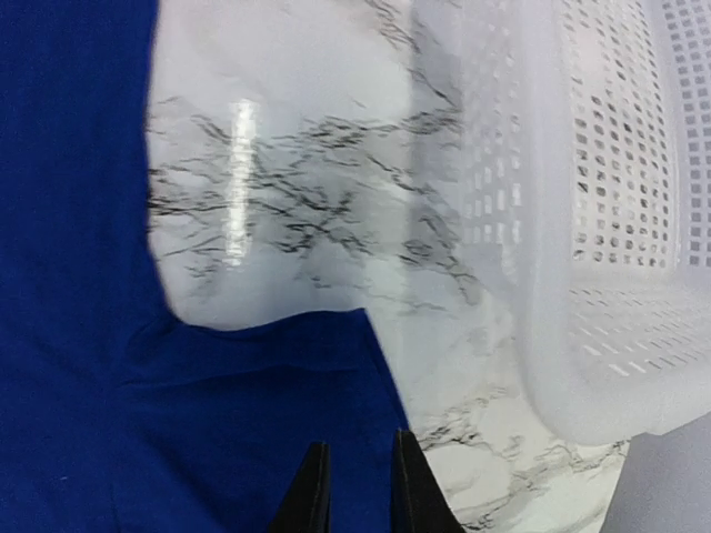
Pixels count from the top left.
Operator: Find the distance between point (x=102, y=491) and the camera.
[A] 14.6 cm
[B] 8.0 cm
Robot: A
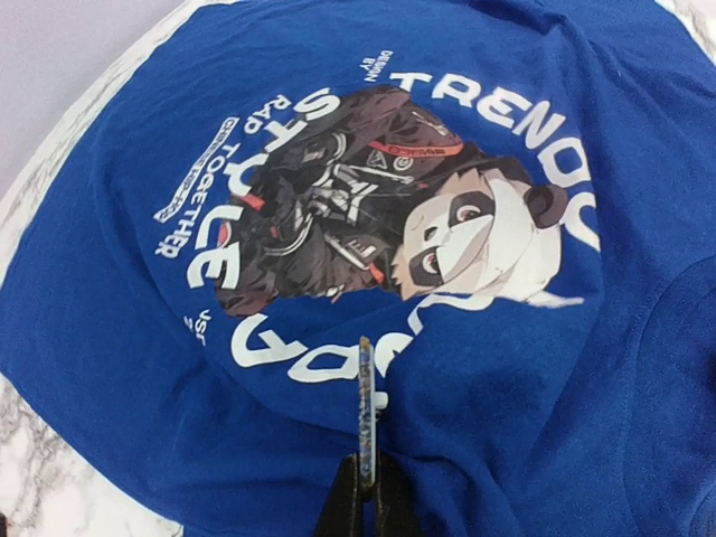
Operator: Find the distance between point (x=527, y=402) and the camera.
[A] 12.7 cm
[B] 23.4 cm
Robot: A
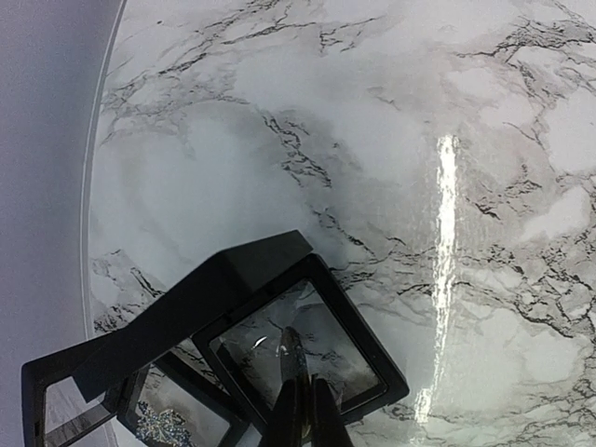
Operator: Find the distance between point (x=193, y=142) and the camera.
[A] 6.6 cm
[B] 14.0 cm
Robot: B
